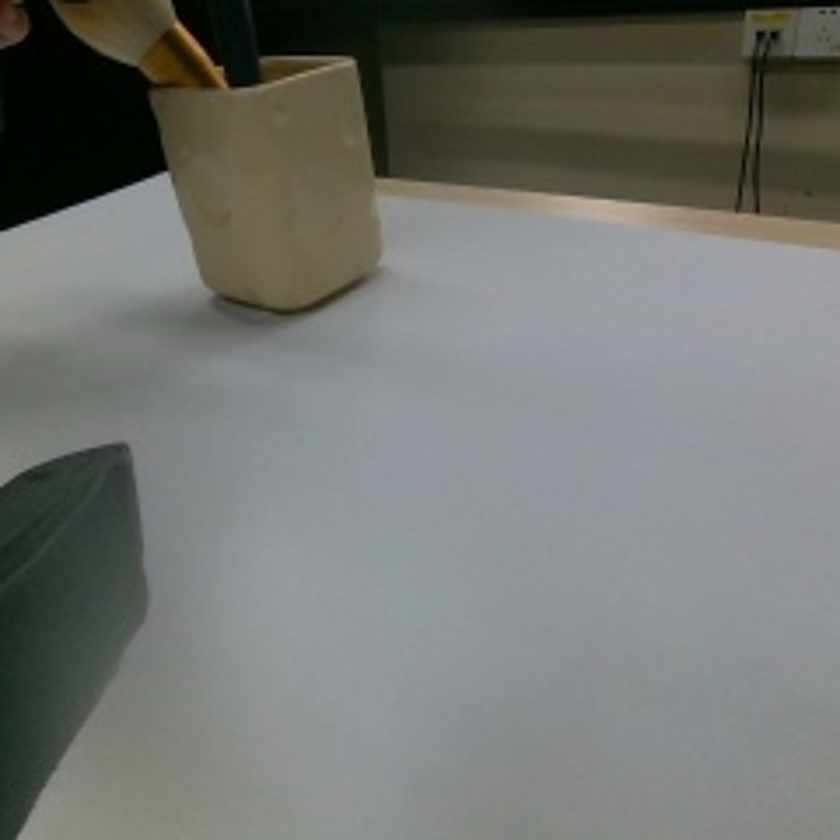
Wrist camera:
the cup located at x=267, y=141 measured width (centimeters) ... 9.5
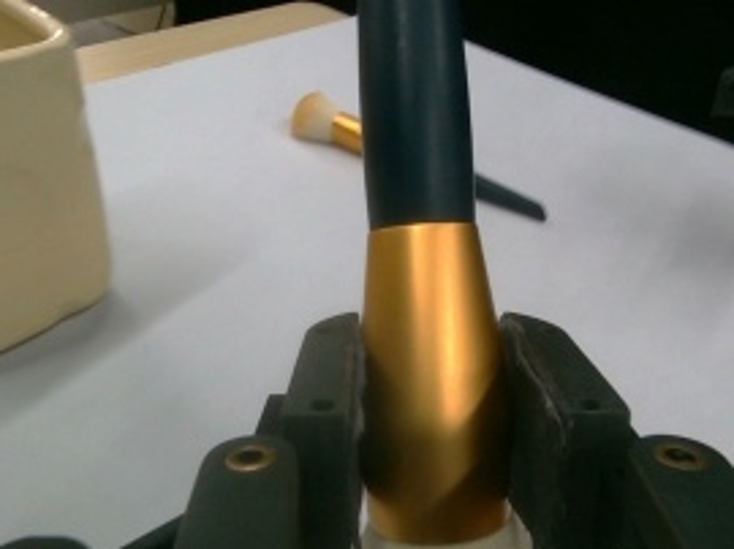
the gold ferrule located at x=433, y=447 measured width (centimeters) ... 1.8
